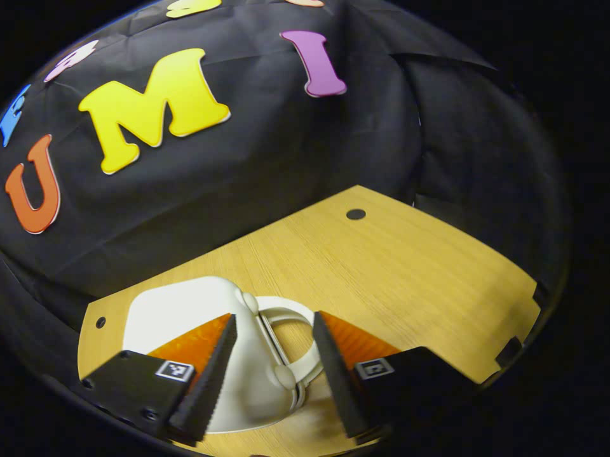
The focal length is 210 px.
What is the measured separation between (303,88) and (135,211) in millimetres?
547

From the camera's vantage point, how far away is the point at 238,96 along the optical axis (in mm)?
350

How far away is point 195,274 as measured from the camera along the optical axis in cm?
43.9

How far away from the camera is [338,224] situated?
0.503 meters

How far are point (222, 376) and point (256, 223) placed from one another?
1.607 feet

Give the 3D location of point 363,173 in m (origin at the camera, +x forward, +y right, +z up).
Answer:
(0.648, 0.205, 0.211)

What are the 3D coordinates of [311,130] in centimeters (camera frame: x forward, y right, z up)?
(48.6, 2.4, 29.9)

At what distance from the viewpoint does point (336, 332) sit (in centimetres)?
11.2

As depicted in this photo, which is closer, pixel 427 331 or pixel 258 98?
pixel 427 331

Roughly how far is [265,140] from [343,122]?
252mm

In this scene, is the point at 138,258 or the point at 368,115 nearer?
the point at 138,258

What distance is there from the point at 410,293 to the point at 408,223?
0.718 feet

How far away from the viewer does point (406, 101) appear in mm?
516

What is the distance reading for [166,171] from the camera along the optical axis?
1.159 feet

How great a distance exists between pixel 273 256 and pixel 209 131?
35.6 centimetres

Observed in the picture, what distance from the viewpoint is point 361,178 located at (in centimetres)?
65.5

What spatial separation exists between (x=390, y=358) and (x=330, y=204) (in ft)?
1.765

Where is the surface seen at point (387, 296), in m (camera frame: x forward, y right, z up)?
(0.303, 0.142, -0.128)

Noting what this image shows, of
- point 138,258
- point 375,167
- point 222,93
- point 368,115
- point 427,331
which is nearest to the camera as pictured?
point 427,331

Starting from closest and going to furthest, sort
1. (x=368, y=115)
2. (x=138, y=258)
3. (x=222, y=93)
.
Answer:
(x=222, y=93)
(x=138, y=258)
(x=368, y=115)

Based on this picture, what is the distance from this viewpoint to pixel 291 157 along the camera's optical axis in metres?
0.500

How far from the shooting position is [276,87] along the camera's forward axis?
37.6 centimetres
